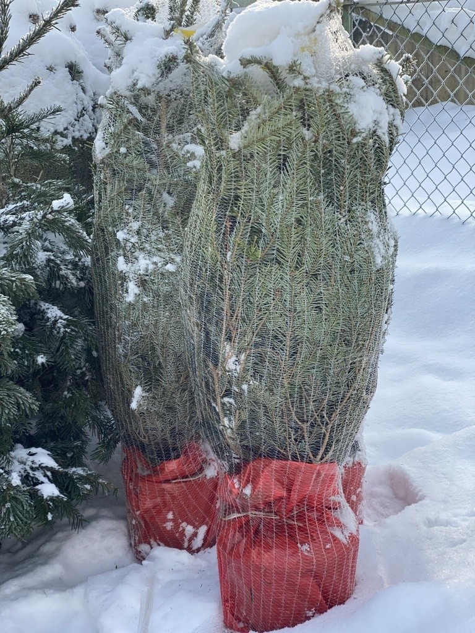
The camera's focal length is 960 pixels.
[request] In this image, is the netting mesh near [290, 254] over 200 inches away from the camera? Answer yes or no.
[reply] No
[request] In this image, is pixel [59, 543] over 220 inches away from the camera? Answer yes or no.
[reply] No
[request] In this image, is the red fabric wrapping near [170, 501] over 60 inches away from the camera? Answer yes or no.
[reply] Yes
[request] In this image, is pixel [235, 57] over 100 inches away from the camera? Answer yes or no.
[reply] No
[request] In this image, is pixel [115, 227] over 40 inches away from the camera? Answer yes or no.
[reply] Yes
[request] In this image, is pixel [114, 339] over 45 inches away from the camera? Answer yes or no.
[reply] Yes
